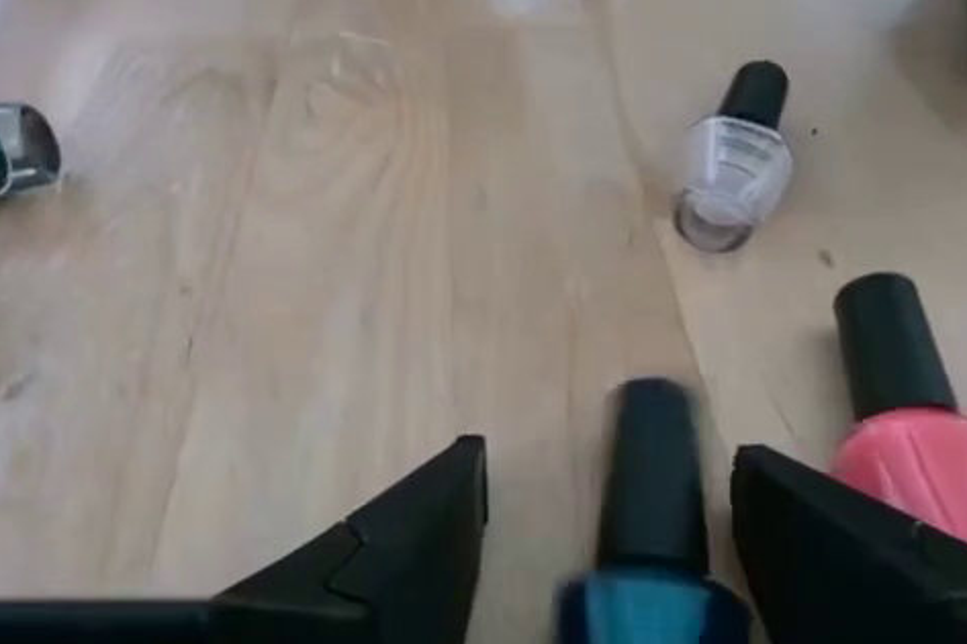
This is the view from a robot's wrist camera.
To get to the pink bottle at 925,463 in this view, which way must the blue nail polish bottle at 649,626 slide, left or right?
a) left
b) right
b)
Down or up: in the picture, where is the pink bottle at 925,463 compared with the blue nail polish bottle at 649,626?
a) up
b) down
a)
